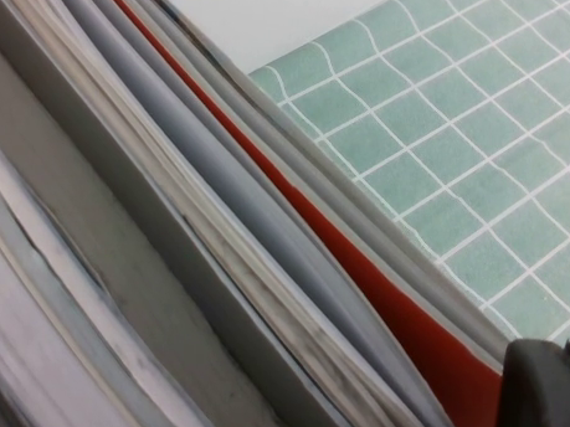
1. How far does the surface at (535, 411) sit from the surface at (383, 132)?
Around 19.3 in, point to point.
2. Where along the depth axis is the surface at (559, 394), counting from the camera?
It's 3.8 in away.
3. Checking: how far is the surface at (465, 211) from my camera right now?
Close to 21.5 in.
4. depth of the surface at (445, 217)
Roughly 21.2 in from the viewpoint.
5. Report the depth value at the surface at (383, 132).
Estimated at 22.7 in.
